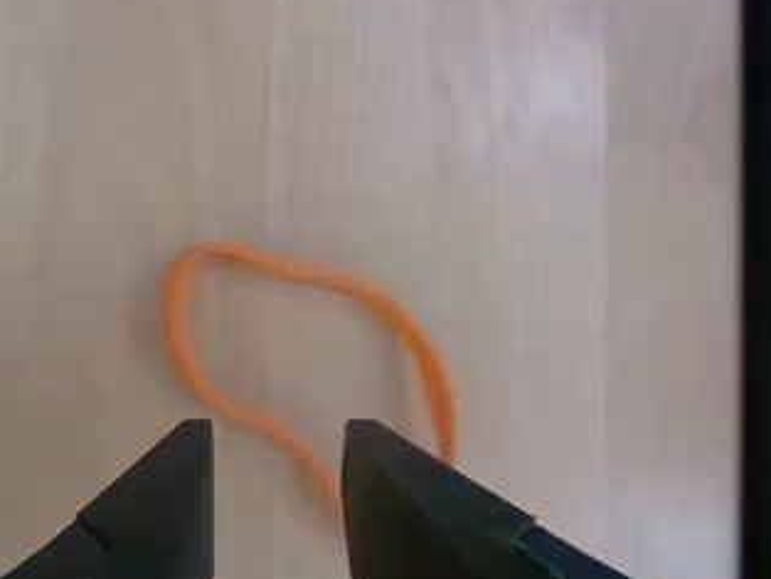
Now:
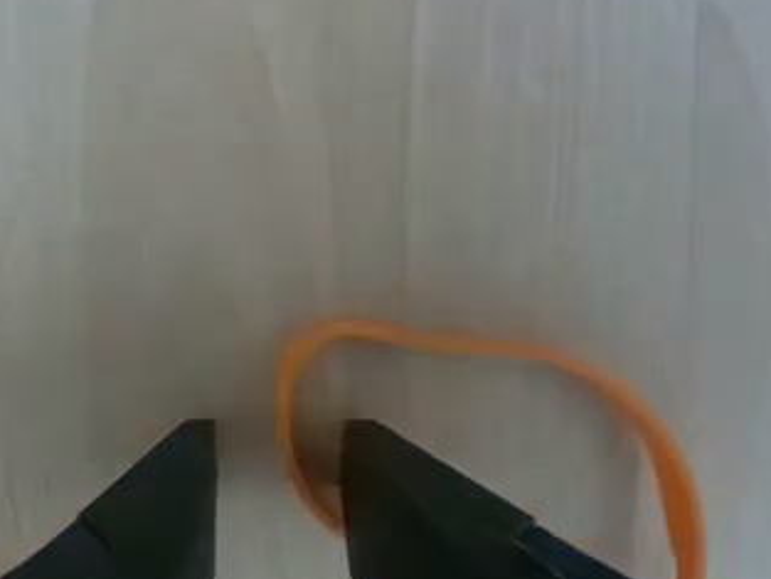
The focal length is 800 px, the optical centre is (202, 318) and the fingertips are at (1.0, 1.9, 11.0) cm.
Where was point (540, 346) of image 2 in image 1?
[343, 273]
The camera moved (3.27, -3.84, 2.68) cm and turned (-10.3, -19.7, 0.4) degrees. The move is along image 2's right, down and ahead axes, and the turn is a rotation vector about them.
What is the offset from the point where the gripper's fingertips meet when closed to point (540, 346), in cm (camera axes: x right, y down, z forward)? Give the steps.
Same point in image 1: (343, 273)
Lens distortion: small
Corrected for the turn = (343, 273) rotated by (10.3, 19.7, -0.4) degrees = (668, 105)
Disparity in y = 105 - 346 = -241 px
Pixels from centre = 105 - 318 = -213 px
Depth = (focal length * move down - pixels from centre * move ahead) / disparity = (800 * (-3.84) - (-213) * 2.68) / (-241) = (-3072 - (-570.84)) / (-241) = -2501.16 / (-241) = 10.4 cm
Right of the camera = (x - centre x) * depth / focal length = (540 - 202) * 10.4 / 800 = 4.4 cm
Down from the camera = (y - centre y) * depth / focal length = (346 - 318) * 10.4 / 800 = 0.4 cm
From the fingertips = (right, down, depth) - fingertips = (4.4, 0.4, 10.4) - (1.0, 1.9, 11.0) = (3.4, -1.5, -0.6) cm
Between the fingers? maybe
